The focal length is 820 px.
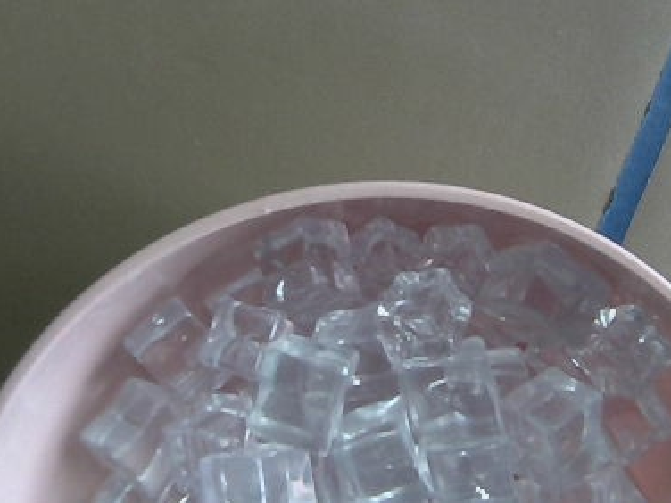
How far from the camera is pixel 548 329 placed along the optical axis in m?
0.223

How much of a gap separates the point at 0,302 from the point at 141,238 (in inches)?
2.09

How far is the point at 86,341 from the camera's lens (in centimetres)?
21.7

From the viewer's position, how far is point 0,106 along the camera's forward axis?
0.274 metres

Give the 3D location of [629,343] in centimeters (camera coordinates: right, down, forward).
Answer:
(7.7, 2.4, 21.6)

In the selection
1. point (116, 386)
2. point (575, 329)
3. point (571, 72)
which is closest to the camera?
point (575, 329)

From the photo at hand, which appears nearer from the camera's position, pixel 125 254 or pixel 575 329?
pixel 575 329

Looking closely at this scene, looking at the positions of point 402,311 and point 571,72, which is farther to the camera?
point 571,72

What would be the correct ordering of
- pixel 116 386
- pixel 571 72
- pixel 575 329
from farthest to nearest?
pixel 571 72, pixel 116 386, pixel 575 329

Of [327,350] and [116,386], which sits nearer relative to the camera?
[327,350]

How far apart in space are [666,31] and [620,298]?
0.109 metres

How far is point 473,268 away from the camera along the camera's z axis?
228 mm

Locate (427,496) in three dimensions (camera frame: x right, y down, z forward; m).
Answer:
(0.025, 0.067, 0.232)

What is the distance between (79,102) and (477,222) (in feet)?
0.457

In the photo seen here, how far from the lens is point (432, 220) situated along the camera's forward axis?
23.3cm

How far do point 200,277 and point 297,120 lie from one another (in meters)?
0.067

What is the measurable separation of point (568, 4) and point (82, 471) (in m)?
0.213

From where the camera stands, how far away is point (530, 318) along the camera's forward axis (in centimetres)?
22.3

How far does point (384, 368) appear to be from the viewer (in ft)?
0.744

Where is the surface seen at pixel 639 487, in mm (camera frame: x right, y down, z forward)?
(92, 71, 254)

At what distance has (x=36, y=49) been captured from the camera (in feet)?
0.886

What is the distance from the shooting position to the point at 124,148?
27.7 centimetres

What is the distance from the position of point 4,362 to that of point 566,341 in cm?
19.0
